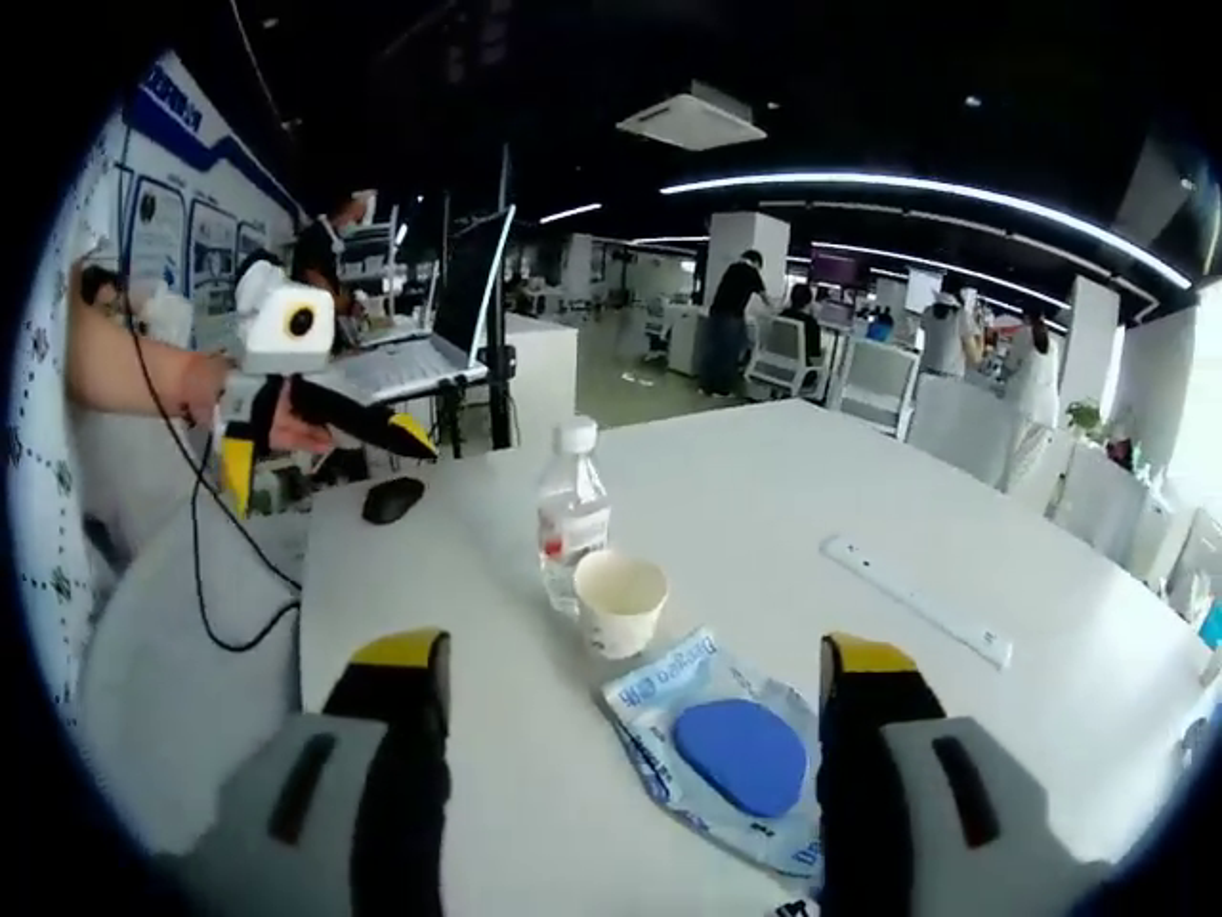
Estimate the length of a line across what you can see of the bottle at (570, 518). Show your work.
True size: about 5.4 cm
Edge pixels: (539, 518), (608, 518)
Size in pixels = 608 - 539 = 69 px
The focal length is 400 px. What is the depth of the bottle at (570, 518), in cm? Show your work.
Distance from the camera = focal length * true size / size in pixels = 400 * 5.4 / 69 = 31.3 cm
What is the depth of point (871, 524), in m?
0.511
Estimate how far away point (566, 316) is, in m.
5.137
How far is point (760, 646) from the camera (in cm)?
32.2
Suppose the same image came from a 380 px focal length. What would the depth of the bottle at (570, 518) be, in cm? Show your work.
Distance from the camera = focal length * true size / size in pixels = 380 * 5.4 / 69 = 29.7 cm
